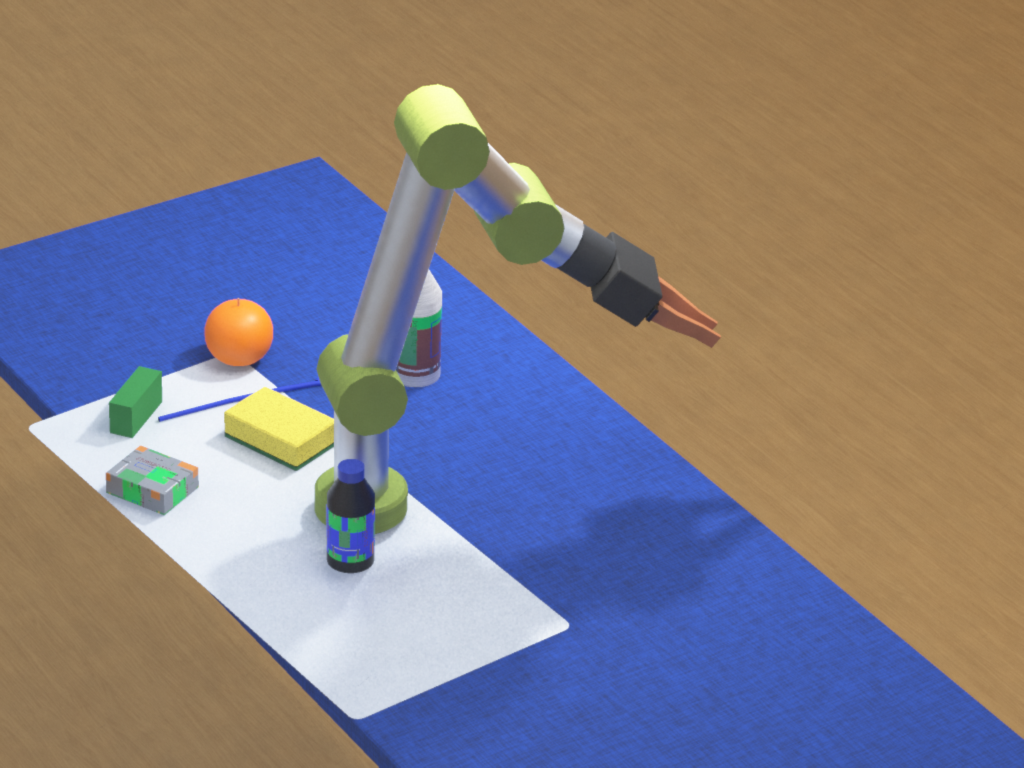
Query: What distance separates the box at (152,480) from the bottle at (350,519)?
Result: 0.3 m
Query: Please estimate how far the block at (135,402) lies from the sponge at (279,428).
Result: 0.2 m
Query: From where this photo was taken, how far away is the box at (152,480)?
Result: 4.1 m
